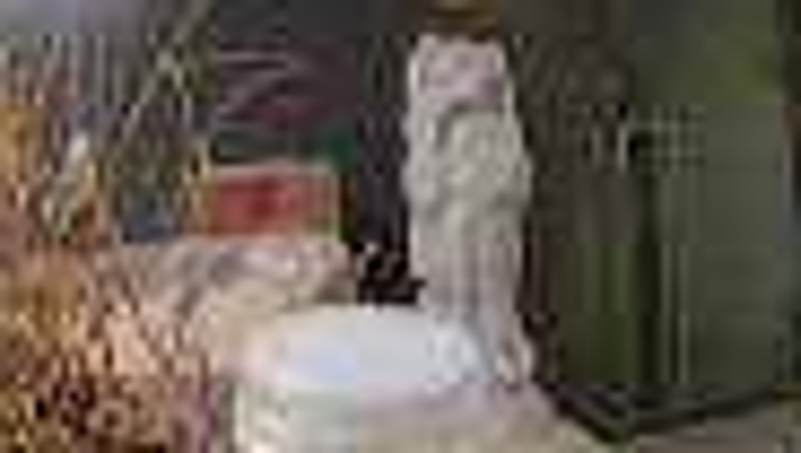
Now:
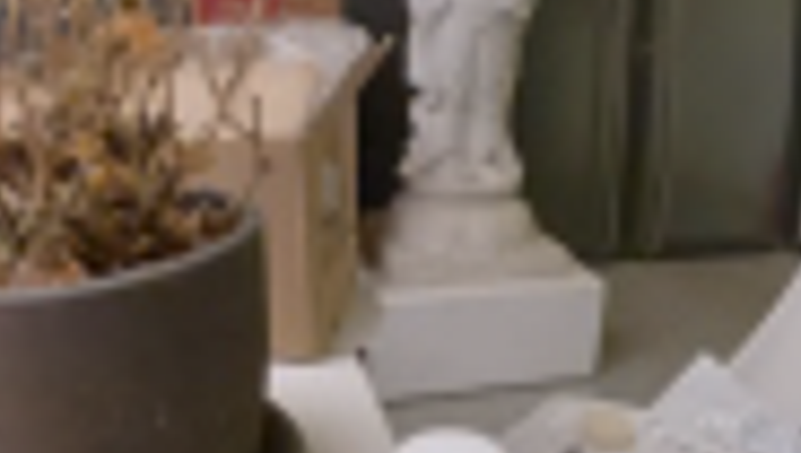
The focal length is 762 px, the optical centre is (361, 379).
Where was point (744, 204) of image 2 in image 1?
[763, 355]
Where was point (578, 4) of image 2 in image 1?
[578, 174]
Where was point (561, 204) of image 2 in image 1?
[578, 385]
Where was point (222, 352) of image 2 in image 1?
out of view
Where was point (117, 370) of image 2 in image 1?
out of view
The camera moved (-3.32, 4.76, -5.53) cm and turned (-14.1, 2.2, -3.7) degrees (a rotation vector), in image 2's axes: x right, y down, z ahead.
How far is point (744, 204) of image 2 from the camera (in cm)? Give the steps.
In image 1: (763, 355)
Lens distortion: too large to triangulate
Estimated depth ≈ 323.9 cm
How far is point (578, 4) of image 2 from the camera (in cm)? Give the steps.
In image 1: (578, 174)
Lens distortion: too large to triangulate
Estimated depth ≈ 265.8 cm
